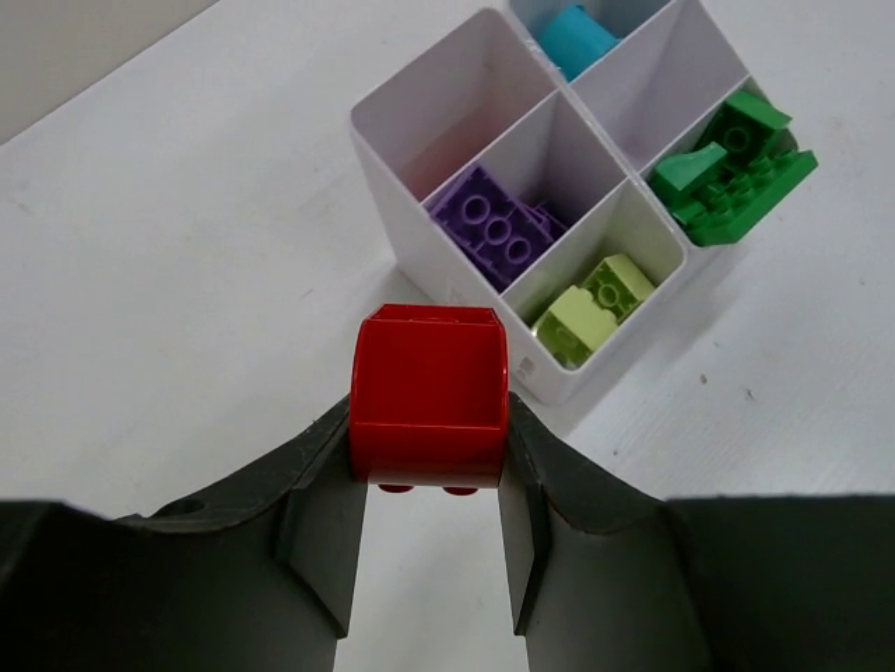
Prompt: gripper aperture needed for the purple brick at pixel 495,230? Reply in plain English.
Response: The purple brick at pixel 495,230 is roughly 3.3cm across.

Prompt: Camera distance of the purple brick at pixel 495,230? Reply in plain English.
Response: The camera sees the purple brick at pixel 495,230 at a depth of 26.4cm.

